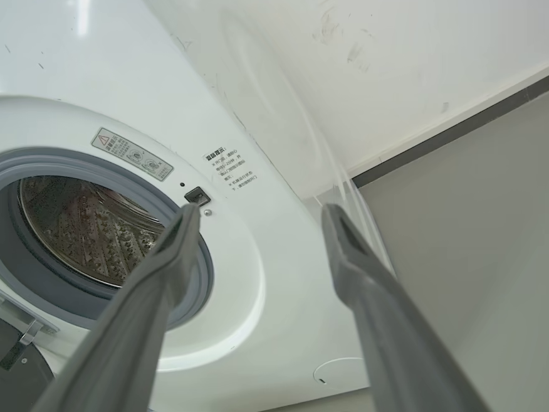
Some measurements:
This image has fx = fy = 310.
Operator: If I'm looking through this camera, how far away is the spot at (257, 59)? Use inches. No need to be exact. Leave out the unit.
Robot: 20
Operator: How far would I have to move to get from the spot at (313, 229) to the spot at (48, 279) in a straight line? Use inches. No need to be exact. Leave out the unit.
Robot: 18
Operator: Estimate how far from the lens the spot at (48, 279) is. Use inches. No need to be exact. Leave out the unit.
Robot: 20
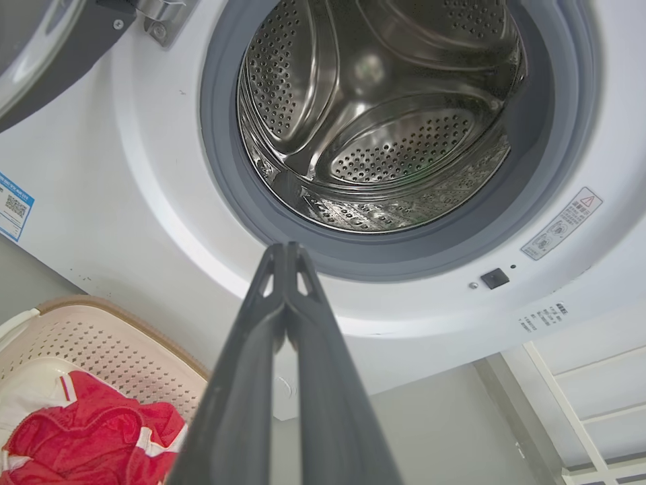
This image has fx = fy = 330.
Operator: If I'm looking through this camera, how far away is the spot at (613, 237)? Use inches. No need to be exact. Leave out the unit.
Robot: 13
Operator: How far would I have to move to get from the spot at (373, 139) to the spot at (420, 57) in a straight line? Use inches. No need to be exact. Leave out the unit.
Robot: 7
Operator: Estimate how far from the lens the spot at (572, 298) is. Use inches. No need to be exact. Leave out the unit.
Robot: 14
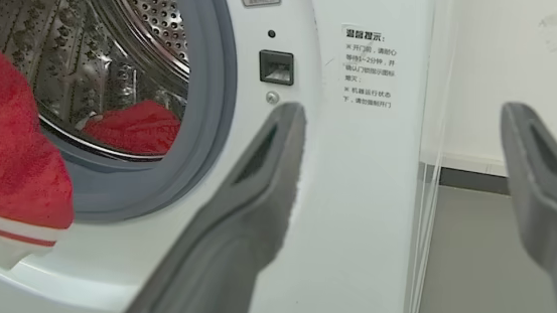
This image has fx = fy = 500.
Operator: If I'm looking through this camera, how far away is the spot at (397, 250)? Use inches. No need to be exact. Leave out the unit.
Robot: 14
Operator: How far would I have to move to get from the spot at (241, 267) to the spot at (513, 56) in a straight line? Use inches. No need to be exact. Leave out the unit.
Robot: 34
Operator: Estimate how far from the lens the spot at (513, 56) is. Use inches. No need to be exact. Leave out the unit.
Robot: 32
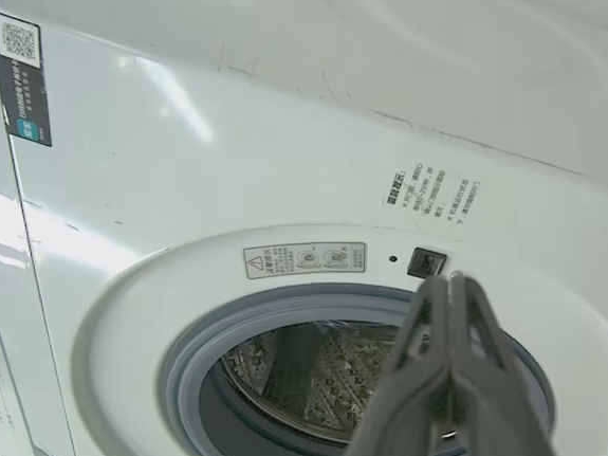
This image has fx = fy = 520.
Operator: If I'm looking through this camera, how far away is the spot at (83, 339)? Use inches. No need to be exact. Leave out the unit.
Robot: 17
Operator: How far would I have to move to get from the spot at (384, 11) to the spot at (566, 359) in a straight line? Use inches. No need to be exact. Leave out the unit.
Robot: 12
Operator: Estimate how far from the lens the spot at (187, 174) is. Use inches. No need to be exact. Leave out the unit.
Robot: 12
